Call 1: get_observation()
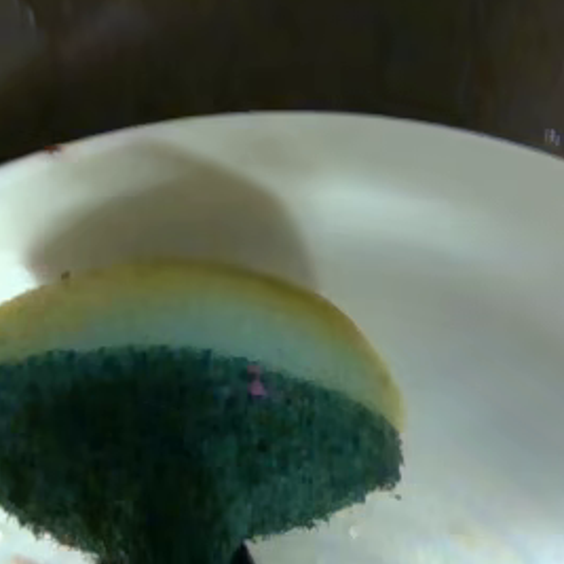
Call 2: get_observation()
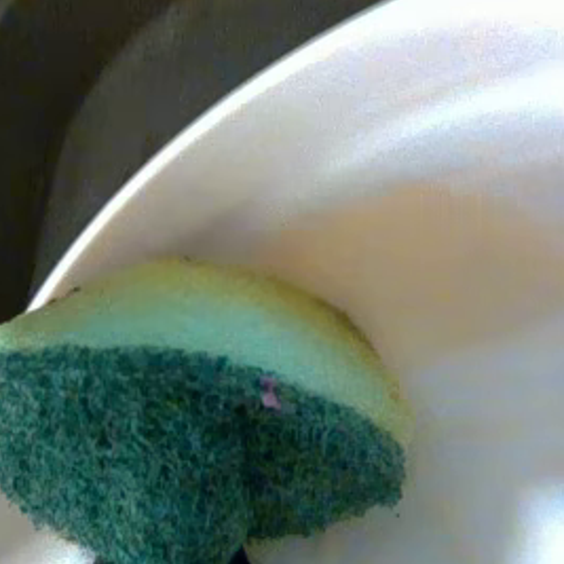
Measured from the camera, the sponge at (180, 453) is 79 millimetres away.
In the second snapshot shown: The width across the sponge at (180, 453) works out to 49 millimetres.
